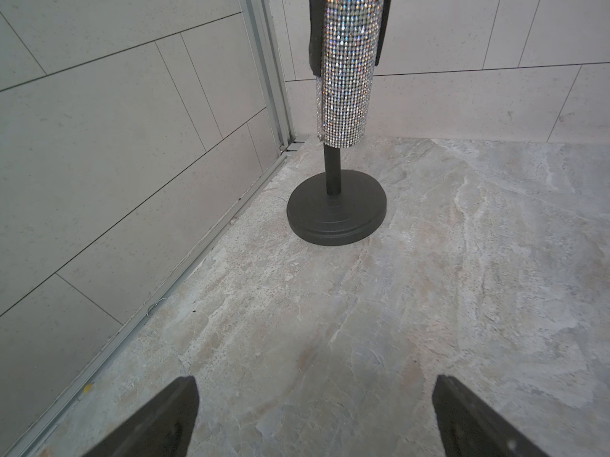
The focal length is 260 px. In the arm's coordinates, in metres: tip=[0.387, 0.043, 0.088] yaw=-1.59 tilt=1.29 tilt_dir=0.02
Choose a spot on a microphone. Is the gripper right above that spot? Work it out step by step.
Microphone: pixel (343, 71)
Spot straight below the gripper: (336, 437)
Offset right in the picture ≈ 0.025 m
Offset up in the picture ≈ 0.143 m
Picture right, in the arm's axes = (cos(yaw), sin(yaw)) = (cos(-1.59), sin(-1.59)) = (-0.019, -1.000)
Picture up, in the arm's axes = (-sin(yaw), cos(yaw)) = (1.000, -0.019)
Move = offset right × picture right + offset up × picture up = 0.025 × (-0.019, -1.000) + 0.143 × (1.000, -0.019) = (0.143, -0.028) m
New position = tip + move = (0.387, 0.043) + (0.143, -0.028) = (0.530, 0.015) m
Length of the move = √(0.143² + (-0.028)²) = 0.146 m
Lined up (within 0.02 m)? 0.146 ≥ 0.02, so no
